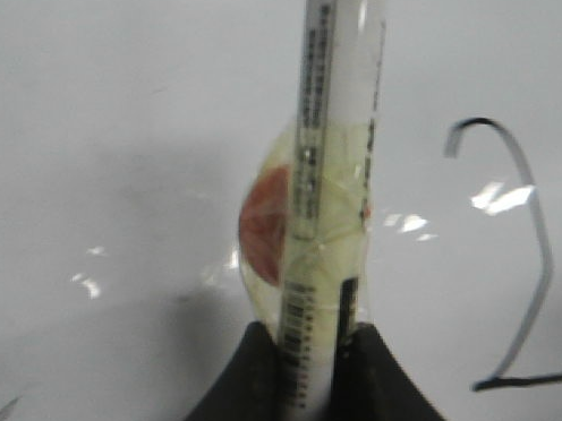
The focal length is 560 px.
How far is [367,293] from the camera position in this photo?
0.598ft

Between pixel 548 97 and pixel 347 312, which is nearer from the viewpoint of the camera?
pixel 347 312

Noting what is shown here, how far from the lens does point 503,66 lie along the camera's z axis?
20.9 cm

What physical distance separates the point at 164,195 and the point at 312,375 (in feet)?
0.243

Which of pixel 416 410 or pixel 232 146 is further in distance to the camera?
pixel 232 146

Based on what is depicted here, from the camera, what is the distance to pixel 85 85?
15.1cm

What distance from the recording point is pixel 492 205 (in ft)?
0.670

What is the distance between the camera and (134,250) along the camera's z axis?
153mm

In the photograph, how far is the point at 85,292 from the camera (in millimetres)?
148

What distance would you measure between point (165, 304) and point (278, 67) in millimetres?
78

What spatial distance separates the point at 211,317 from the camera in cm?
16.1

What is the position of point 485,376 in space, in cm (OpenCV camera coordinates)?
(7.4, 6.0, 20.0)

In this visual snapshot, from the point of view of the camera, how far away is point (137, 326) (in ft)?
0.502

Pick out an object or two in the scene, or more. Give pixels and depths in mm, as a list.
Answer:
- black marker [330, 183]: 99 mm

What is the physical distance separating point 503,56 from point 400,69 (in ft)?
0.159

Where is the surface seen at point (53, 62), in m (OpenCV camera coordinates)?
(-0.058, -0.038, 0.148)

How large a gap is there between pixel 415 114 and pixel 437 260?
52mm

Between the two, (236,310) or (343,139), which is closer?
(343,139)
